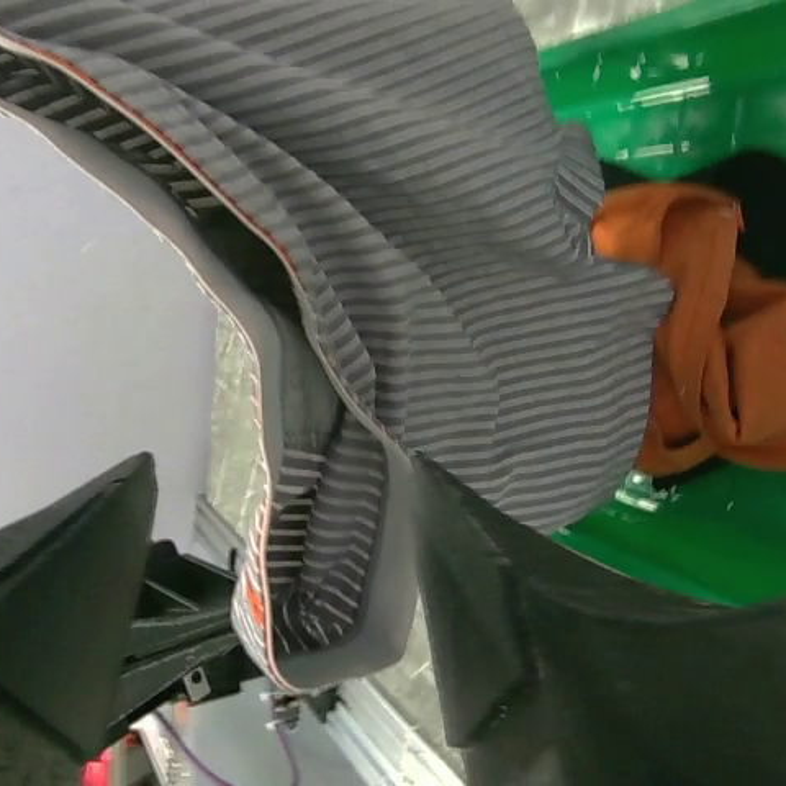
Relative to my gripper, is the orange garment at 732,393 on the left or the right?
right
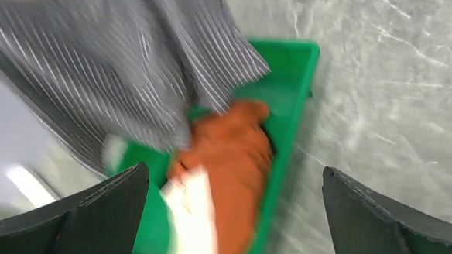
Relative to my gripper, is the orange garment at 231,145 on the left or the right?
left
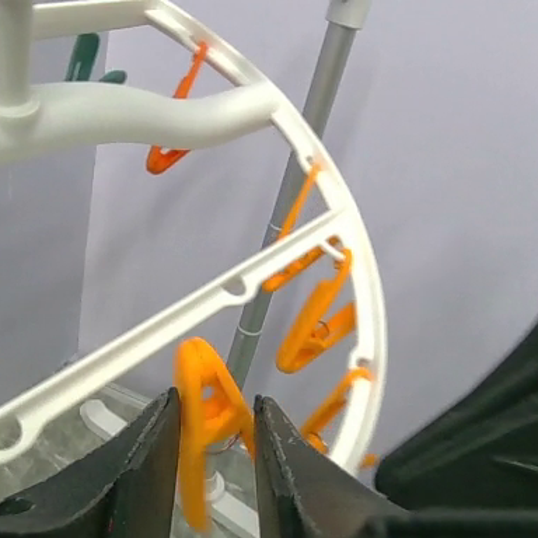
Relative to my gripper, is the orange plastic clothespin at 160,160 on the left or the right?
left
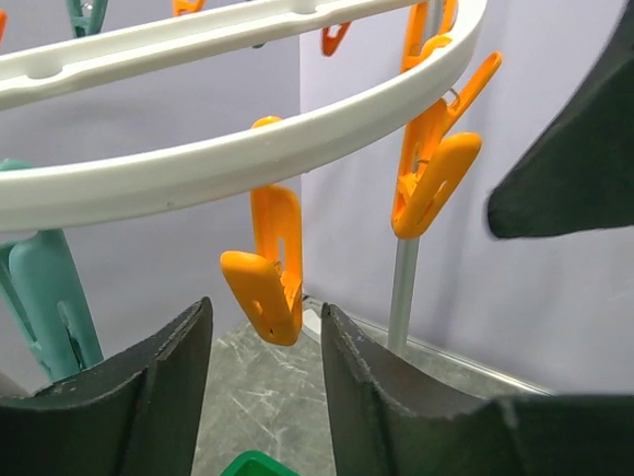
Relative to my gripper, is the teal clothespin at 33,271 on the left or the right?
left
